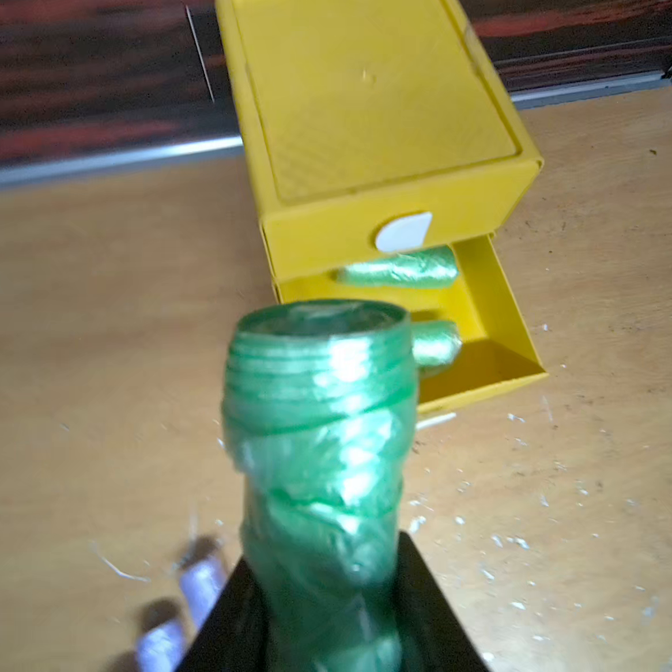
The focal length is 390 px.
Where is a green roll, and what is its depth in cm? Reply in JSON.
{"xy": [318, 408], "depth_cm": 6.7}
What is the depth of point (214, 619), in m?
0.07
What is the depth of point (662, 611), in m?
0.36
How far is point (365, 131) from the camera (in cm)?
24.4
